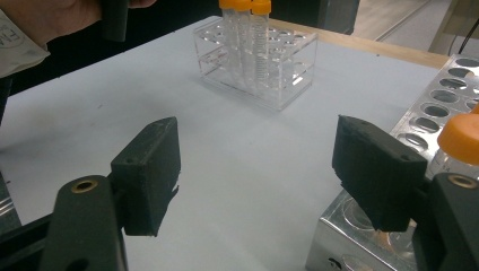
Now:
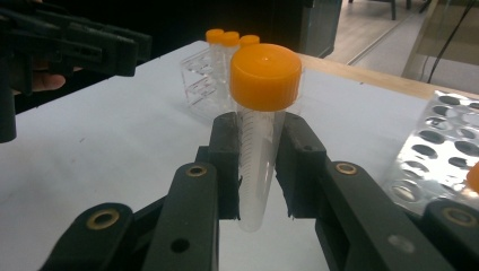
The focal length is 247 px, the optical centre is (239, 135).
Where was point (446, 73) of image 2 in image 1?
[476, 56]
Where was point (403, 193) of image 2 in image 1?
[409, 145]
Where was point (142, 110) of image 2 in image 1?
[157, 80]
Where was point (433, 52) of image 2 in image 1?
[462, 31]
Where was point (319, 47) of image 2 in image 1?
[338, 28]
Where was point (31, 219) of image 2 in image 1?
[56, 173]
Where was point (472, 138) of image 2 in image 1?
out of view
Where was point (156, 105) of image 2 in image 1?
[170, 76]
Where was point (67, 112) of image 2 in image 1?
[86, 82]
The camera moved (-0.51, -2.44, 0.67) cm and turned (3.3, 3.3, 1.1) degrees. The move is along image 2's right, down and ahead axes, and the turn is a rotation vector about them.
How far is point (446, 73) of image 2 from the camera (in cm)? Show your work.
Match in image 1: (476, 56)
Lens distortion: small
Without the rotation = (476, 56) rotated by (-3.3, -3.3, -1.1) degrees = (445, 71)
Disparity in y = 71 - 73 = -2 px, too small to triangulate
Estimated depth ≈ 178.5 cm
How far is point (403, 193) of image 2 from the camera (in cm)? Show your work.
Match in image 1: (409, 145)
Lens distortion: small
Without the rotation = (409, 145) rotated by (-3.3, -3.3, -1.1) degrees = (390, 156)
Disparity in y = 156 - 193 = -37 px
Pixels from centre = 156 - 135 = 21 px
Depth = (focal length × move down - pixels from centre × move ahead) / disparity = (247 × (-2.44) - 21 × 0.67) / (-37) = (-602.68 - 14.07) / (-37) = -616.75 / (-37) = 16.7 cm
